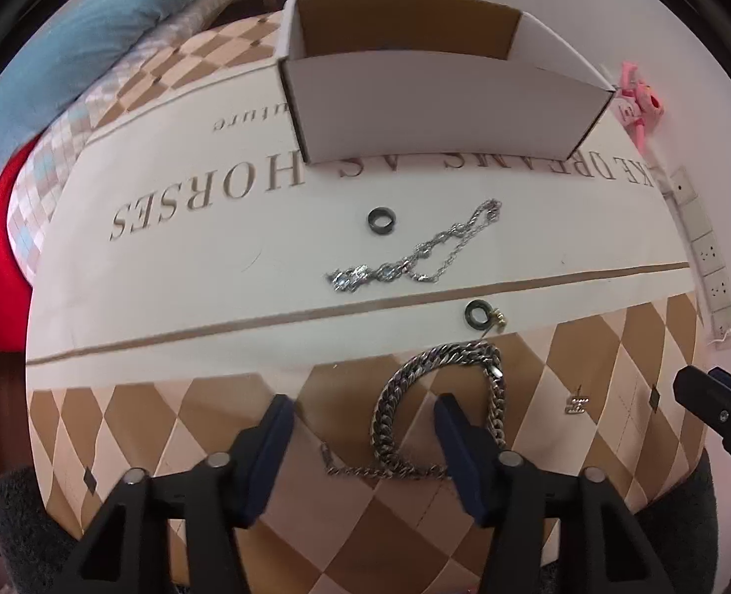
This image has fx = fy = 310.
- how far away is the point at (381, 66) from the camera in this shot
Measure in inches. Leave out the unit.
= 4.0
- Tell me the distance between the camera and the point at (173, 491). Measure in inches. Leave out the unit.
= 2.3
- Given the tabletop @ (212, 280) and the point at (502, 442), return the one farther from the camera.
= tabletop @ (212, 280)
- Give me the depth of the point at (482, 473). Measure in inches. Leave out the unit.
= 2.7
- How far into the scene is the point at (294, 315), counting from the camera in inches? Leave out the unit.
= 5.3
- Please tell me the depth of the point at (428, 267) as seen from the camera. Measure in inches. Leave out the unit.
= 5.5
